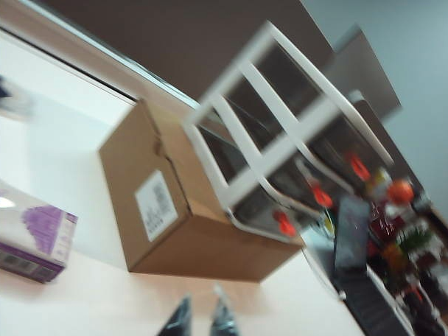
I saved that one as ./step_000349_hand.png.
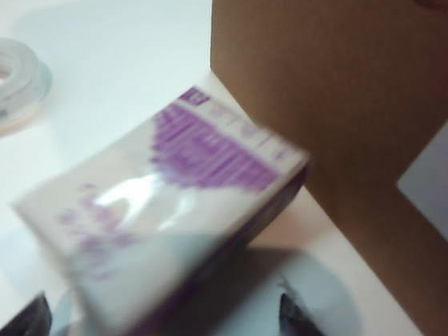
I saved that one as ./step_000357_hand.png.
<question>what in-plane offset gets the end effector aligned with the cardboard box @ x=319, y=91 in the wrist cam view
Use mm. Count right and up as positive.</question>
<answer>47, 43</answer>
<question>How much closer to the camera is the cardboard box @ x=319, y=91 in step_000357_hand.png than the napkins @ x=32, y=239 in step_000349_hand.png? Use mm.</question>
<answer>114</answer>
